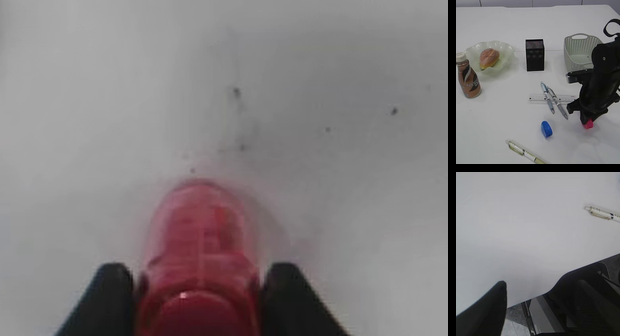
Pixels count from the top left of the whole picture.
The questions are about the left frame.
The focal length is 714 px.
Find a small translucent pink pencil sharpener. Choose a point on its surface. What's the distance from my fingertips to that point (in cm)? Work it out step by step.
Where the fingertips would meet: at (192, 285), depth ≈ 12.1 cm
Small translucent pink pencil sharpener: at (197, 307), depth ≈ 10.2 cm
Forward = object depth - fingertip depth = 10.2 - 12.1 = -1.9 cm
Right of the fingertips ≈ 0.1 cm
Down from the fingertips ≈ -0.1 cm
Total distance = √(forward² + right² + down²) = √((-1.9)² + 0.1² + (-0.1)²) = 1.9 cm
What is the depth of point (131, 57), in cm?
12.8
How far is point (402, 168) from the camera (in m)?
0.133
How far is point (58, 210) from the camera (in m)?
0.137
